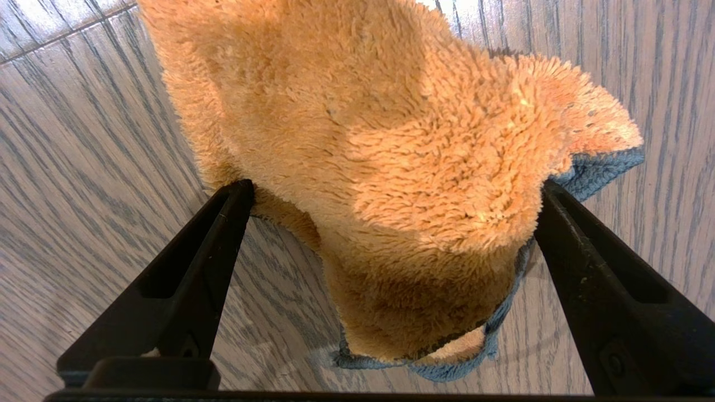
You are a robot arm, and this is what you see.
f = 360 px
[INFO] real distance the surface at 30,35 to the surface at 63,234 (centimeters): 7
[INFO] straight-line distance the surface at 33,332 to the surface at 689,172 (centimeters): 28
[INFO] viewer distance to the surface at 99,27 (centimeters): 10
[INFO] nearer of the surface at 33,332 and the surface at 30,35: surface at 30,35
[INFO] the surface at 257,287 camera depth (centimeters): 15
